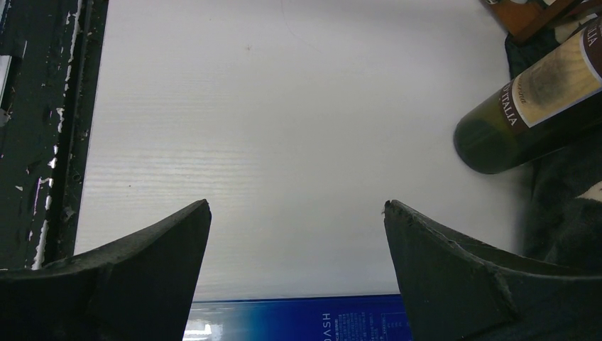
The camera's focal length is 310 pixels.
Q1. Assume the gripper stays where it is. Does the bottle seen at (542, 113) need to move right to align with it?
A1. No

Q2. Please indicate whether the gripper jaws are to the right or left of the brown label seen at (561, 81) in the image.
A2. Left

